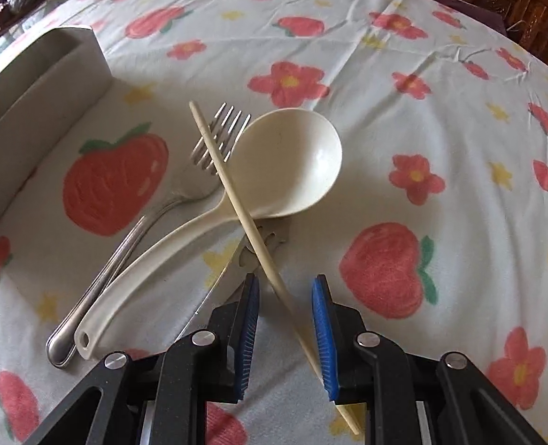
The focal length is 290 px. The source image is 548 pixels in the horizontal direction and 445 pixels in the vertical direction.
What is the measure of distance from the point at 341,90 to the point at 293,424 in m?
0.207

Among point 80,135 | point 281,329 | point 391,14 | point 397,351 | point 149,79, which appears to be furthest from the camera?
point 391,14

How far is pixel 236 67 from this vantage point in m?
0.202

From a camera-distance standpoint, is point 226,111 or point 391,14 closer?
point 226,111

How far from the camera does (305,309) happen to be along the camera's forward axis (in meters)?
0.127

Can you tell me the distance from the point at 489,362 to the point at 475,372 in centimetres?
8.3

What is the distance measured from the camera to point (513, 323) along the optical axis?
11.6cm

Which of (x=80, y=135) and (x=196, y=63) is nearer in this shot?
(x=80, y=135)

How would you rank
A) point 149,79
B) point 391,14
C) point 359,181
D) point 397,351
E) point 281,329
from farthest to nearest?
1. point 391,14
2. point 149,79
3. point 359,181
4. point 281,329
5. point 397,351

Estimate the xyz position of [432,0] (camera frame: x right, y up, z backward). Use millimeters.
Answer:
(248, 351, -304)

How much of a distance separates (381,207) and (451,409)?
0.113 m

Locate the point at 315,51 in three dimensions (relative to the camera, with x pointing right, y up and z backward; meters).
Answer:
(0.034, 0.145, -0.212)

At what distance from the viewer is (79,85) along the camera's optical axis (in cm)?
16.9

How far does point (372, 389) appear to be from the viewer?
0.213 ft

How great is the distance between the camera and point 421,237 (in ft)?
0.462

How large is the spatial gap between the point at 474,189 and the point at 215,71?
206 mm

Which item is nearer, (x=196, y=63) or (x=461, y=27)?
(x=196, y=63)

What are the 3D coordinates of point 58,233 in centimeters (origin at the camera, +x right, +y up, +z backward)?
(-13.5, -0.8, -14.4)

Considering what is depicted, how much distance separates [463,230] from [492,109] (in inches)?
5.65

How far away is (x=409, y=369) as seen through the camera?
0.065 meters

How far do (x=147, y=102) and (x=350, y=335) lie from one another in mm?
201

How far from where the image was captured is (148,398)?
0.068 meters

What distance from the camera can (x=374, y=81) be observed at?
0.640 feet
